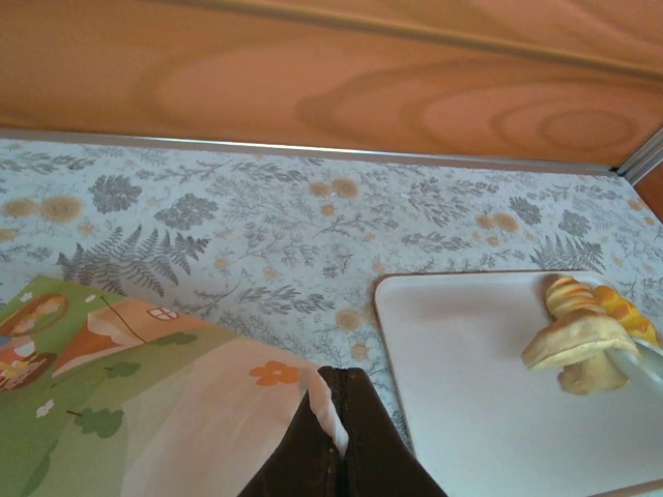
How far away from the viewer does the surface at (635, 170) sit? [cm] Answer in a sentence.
The surface at (635, 170) sits 82 centimetres from the camera.
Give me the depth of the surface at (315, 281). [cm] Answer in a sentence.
The surface at (315, 281) appears at a camera distance of 48 centimetres.
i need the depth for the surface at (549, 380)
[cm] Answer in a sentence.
Relative to the camera, the surface at (549, 380) sits at a depth of 47 centimetres.
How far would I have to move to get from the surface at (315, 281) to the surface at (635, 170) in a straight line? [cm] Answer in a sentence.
Measured in 3D, the distance from the surface at (315, 281) to the surface at (635, 170) is 75 centimetres.
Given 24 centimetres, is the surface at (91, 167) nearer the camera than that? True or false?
False.
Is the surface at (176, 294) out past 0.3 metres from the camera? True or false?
True.
